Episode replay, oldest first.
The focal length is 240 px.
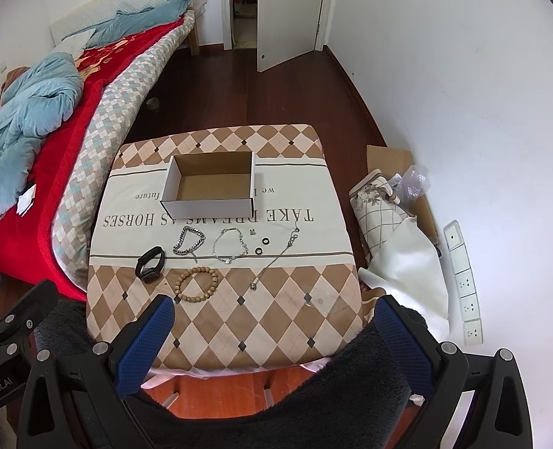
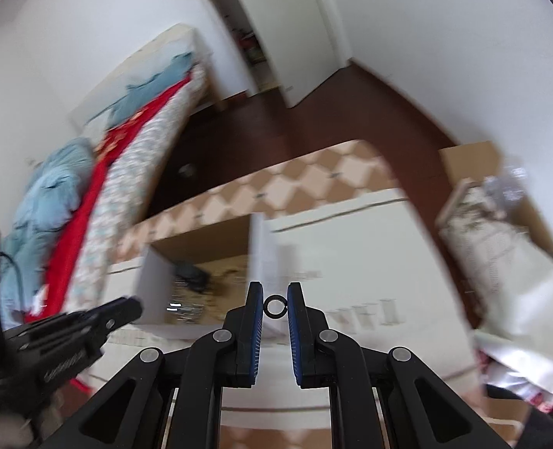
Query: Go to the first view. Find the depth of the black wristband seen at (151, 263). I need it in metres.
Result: 0.428 m
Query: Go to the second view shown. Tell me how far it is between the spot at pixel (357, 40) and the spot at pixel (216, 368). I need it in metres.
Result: 1.953 m
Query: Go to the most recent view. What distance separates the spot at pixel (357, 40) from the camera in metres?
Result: 1.284 m
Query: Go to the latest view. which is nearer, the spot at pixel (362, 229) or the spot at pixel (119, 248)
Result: the spot at pixel (362, 229)
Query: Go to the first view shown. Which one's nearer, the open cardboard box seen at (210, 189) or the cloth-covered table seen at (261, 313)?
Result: the cloth-covered table
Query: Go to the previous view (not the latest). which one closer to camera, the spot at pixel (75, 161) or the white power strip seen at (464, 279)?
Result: the spot at pixel (75, 161)
